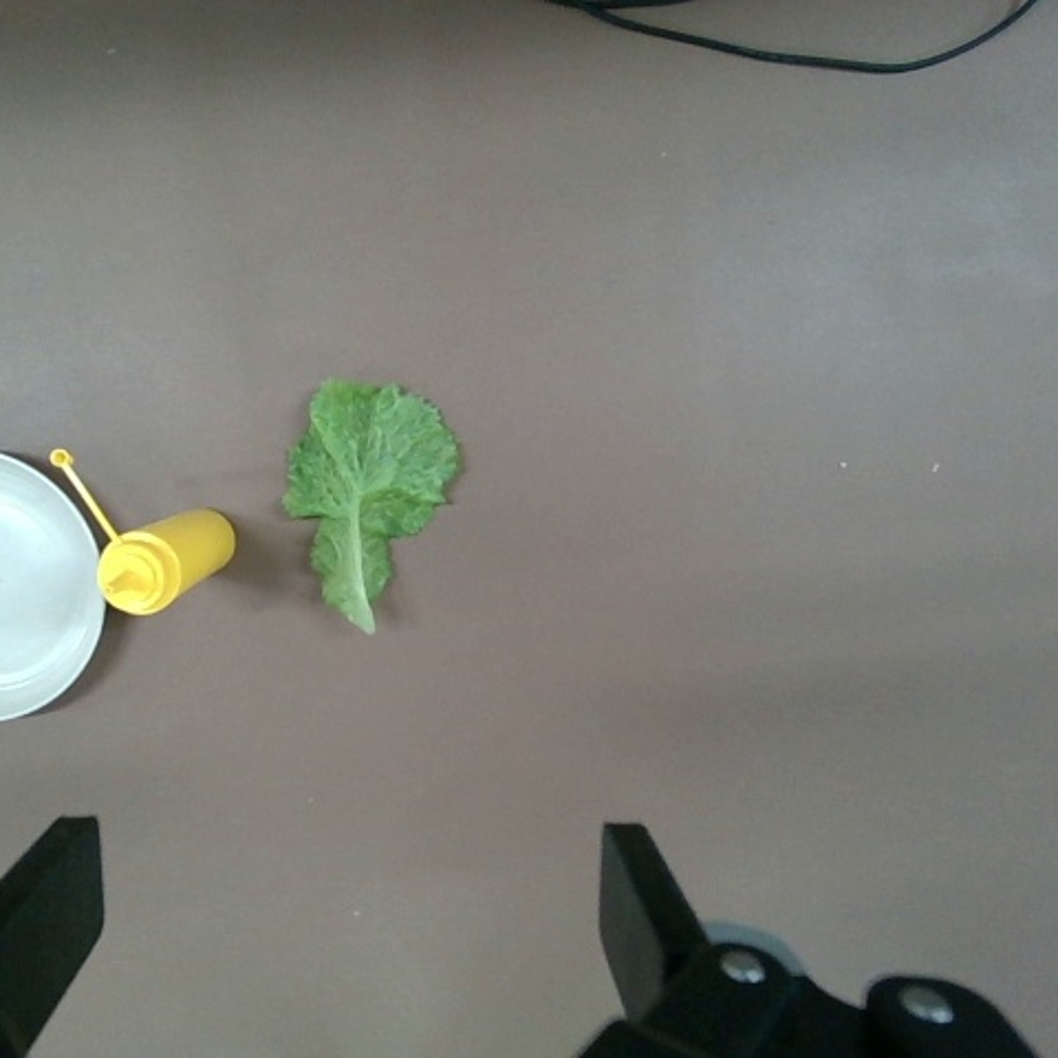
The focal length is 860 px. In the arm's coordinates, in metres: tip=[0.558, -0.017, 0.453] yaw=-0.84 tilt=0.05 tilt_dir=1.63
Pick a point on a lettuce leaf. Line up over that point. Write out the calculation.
Lettuce leaf: at (364, 486)
Spot straight below the gripper: (418, 560)
Gap right in the image: about -0.036 m
Gap up in the image: about 0.055 m
Image right, in the arm's axes = (cos(yaw), sin(yaw)) = (cos(-0.84), sin(-0.84)) = (0.667, -0.745)
Image up, in the arm's axes = (-sin(yaw), cos(yaw)) = (0.745, 0.667)
Move = gap right * image right + gap up * image up = -0.036 * (0.667, -0.745) + 0.055 * (0.745, 0.667) = (0.017, 0.064) m
Goal = tip + move = (0.558, -0.017) + (0.017, 0.064) = (0.575, 0.047) m
Distance to move = sqrt(0.017^2 + 0.064^2) = 0.066 m
Lined up to begin with (within 0.02 m)? 0.066 >= 0.02, so no
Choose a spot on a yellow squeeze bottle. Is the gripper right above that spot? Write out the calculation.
Yellow squeeze bottle: at (168, 563)
Spot straight below the gripper: (418, 560)
Gap right in the image: about -0.135 m
Gap up in the image: about 0.017 m
Image right, in the arm's axes = (cos(yaw), sin(yaw)) = (cos(-0.84), sin(-0.84)) = (0.667, -0.745)
Image up, in the arm's axes = (-sin(yaw), cos(yaw)) = (0.745, 0.667)
Move = gap right * image right + gap up * image up = -0.135 * (0.667, -0.745) + 0.017 * (0.745, 0.667) = (-0.077, 0.112) m
Goal = tip + move = (0.558, -0.017) + (-0.077, 0.112) = (0.481, 0.095) m
Distance to move = sqrt((-0.077)^2 + 0.112^2) = 0.136 m
Lined up (within 0.02 m)? 0.136 >= 0.02, so no
